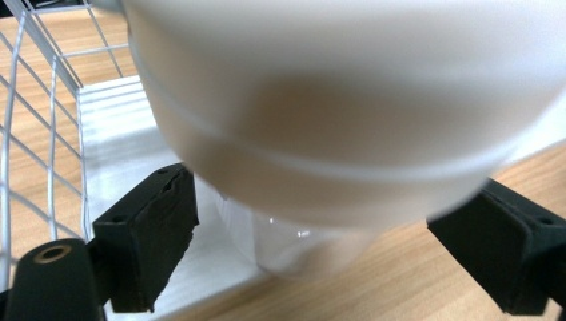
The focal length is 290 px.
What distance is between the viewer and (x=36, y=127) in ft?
0.60

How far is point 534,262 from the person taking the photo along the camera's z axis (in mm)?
64

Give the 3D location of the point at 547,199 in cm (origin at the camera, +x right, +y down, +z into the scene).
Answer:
(16.1, 2.4, 17.5)

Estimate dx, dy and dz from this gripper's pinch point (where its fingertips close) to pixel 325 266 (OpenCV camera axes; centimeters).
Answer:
(1.1, 4.6, 3.2)

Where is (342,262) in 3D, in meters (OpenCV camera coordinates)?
(0.030, 0.052, 0.147)

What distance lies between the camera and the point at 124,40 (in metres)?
0.23

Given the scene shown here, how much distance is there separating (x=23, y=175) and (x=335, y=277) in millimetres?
181

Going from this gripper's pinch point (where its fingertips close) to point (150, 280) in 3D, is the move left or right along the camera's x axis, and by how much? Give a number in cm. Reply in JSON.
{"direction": "left", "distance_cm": 4.2}

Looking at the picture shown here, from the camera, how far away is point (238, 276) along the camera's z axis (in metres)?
0.13

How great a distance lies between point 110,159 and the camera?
15.7 cm

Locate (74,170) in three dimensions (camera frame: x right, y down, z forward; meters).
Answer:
(-0.122, 0.006, 0.167)

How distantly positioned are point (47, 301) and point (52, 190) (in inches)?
3.63

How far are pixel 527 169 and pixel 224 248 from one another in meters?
0.20

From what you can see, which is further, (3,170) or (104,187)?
(104,187)

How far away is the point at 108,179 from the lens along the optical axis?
0.15m

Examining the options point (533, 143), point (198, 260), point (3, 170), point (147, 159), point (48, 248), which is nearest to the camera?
point (48, 248)

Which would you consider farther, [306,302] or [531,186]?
[531,186]

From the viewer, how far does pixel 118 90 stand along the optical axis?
0.610 feet

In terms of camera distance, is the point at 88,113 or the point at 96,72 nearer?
the point at 88,113

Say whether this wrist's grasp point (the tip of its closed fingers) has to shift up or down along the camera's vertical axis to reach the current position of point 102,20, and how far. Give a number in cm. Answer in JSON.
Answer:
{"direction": "up", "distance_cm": 12.9}

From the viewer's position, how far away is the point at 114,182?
0.15 m

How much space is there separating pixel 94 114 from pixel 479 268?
20.1 cm

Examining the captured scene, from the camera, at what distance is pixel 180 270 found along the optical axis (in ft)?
0.42

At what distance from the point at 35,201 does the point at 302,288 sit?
149mm

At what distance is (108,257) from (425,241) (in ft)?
0.49

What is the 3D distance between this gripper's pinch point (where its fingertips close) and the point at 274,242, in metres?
0.04

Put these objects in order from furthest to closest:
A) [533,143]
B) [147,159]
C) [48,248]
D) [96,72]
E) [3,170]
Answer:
1. [96,72]
2. [533,143]
3. [147,159]
4. [3,170]
5. [48,248]
